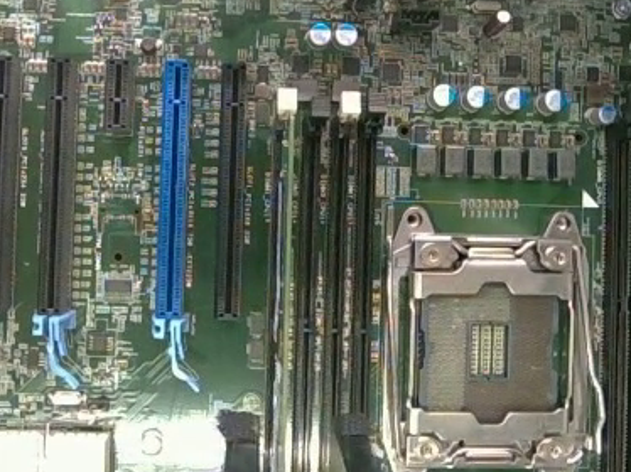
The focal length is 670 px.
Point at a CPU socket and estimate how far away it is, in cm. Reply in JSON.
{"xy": [490, 353], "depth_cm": 24.2}
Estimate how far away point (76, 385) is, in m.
0.22
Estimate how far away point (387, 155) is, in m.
0.24
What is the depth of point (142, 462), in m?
0.24
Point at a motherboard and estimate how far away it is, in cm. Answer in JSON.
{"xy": [294, 189], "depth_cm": 24.2}
